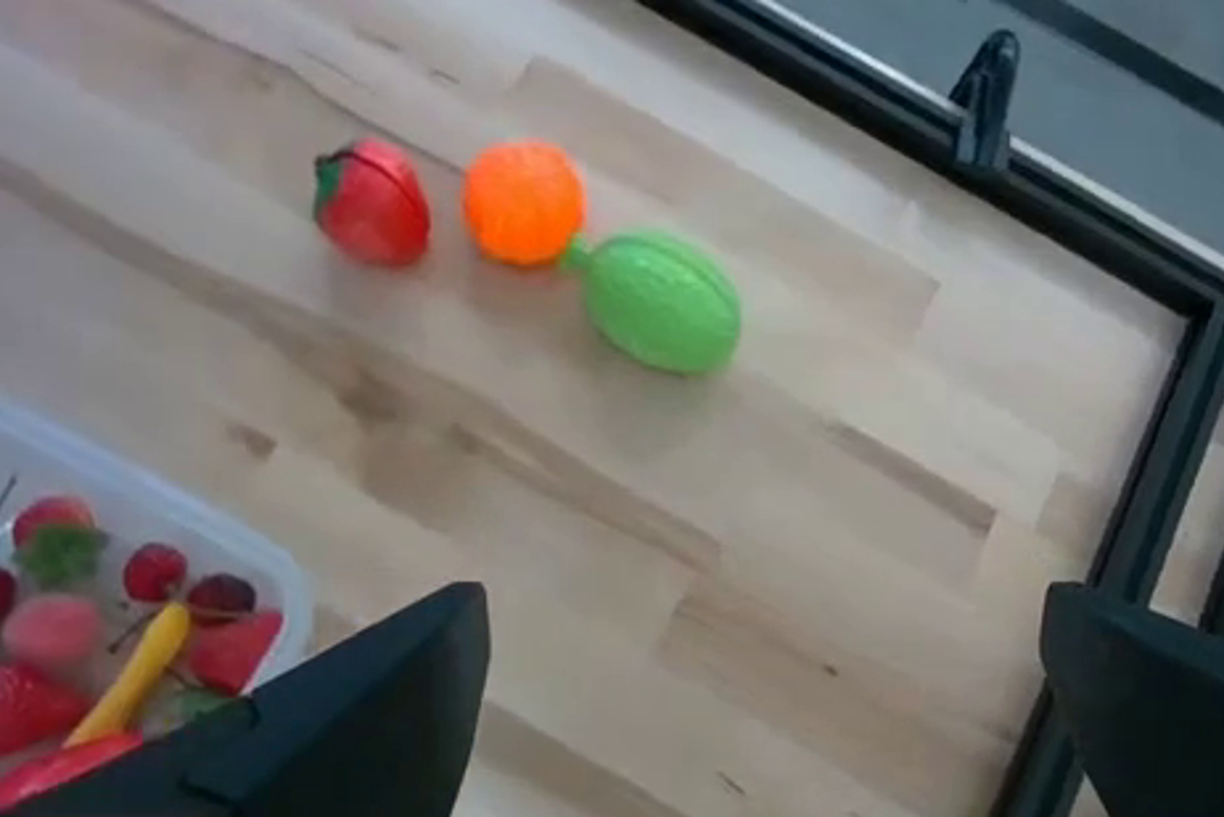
From the camera's view, which of right or left makes the statement 'the green fruit at <664, 308> lies to the ___ of the strawberry at <17, 709>' true?
right
If the strawberry at <17, 709> stays put and the green fruit at <664, 308> is nudged so they touch, which way is the green fruit at <664, 308> nudged, right or left, as the camera sees it?
left
